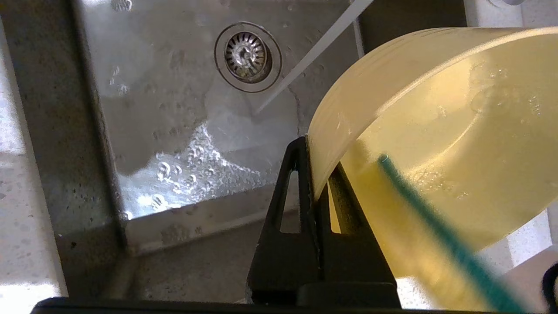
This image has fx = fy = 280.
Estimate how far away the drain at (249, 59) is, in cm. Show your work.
Real span ≈ 11.7 cm
Opposite edges: (222, 31), (273, 83)
Span in pixels = sqrt((273 - 222)^2 + (83 - 31)^2) = 73 px
Distance from the camera = focal length * real span / span in pixels = 280 * 11.7 / 73 = 44.9 cm
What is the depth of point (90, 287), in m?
0.25
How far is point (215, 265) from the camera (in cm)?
33.9
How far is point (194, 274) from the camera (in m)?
0.32
